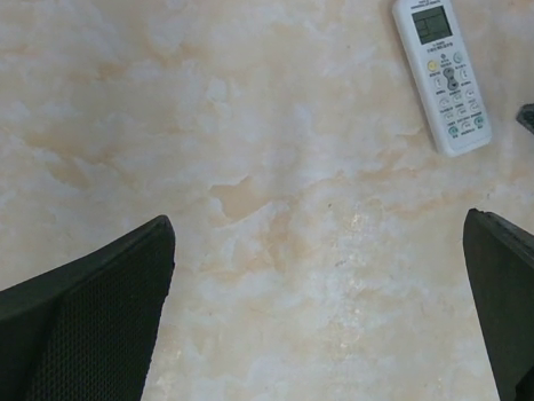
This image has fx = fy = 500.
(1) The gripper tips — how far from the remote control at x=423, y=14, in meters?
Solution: About 0.283m
